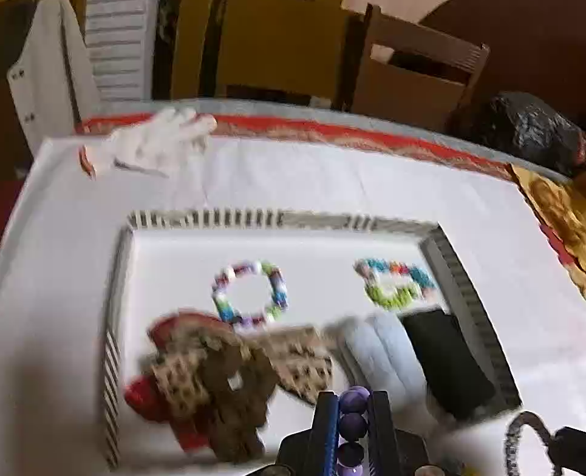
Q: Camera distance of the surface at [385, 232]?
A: The depth is 40.1 cm.
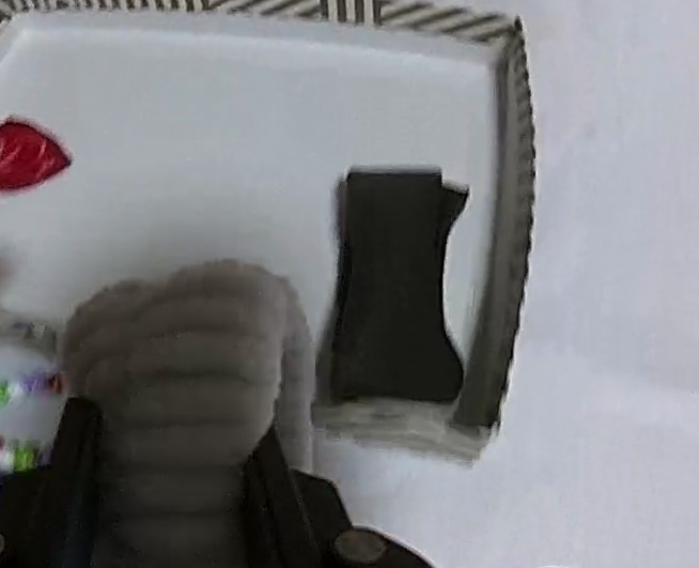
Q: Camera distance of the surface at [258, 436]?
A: The depth is 10.2 cm.
